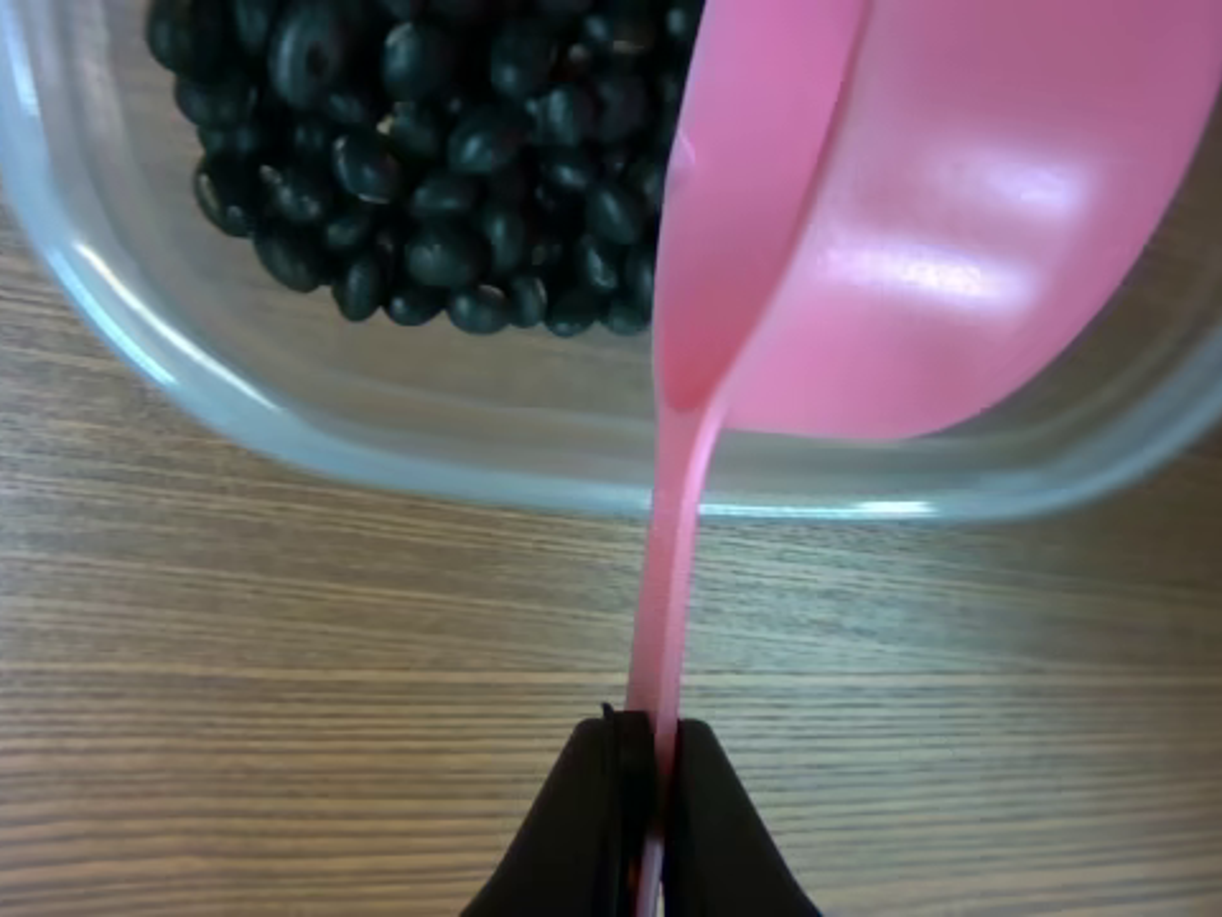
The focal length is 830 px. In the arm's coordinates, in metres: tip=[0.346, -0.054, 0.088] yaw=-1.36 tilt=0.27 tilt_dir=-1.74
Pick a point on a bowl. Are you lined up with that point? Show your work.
Bowl: pixel (505, 419)
Going straight down, the gripper lands at: (533, 391)
Gap right in the picture ≈ -0.007 m
Gap up in the picture ≈ -0.007 m
Picture right, in the arm's axes = (cos(yaw), sin(yaw)) = (cos(-1.36), sin(-1.36)) = (0.209, -0.978)
Picture up, in the arm's axes = (-sin(yaw), cos(yaw)) = (0.978, 0.209)
Move = gap right × picture right + gap up × picture up = -0.007 × (0.209, -0.978) + (-0.007) × (0.978, 0.209) = (-0.008, 0.005) m
Goal = tip + move = (0.346, -0.054) + (-0.008, 0.005) = (0.338, -0.049) m
Length of the move = √((-0.008)² + 0.005²) = 0.009 m
Lined up (within 0.02 m)? 0.009 < 0.02, so yes
